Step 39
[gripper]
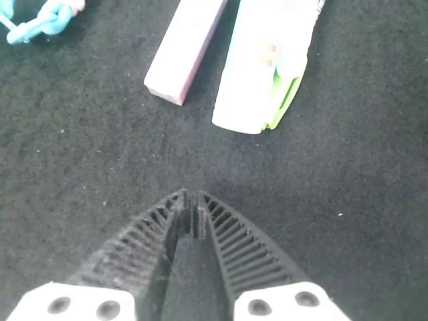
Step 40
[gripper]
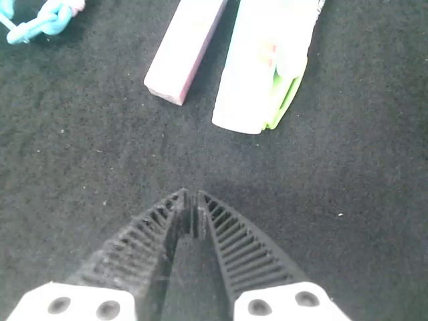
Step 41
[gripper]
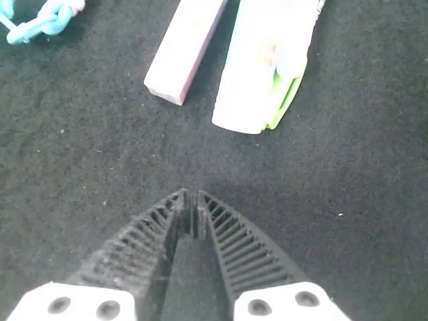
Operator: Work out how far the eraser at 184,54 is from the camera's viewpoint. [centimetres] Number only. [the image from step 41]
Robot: 13.9
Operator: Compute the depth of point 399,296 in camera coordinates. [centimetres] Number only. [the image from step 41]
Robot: 13.9
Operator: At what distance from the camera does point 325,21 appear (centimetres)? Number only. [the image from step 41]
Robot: 15.0
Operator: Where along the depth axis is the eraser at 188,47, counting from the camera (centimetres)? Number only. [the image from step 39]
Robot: 13.8
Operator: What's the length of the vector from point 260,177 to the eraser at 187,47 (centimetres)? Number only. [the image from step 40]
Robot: 6.9
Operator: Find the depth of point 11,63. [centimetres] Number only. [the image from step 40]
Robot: 15.2
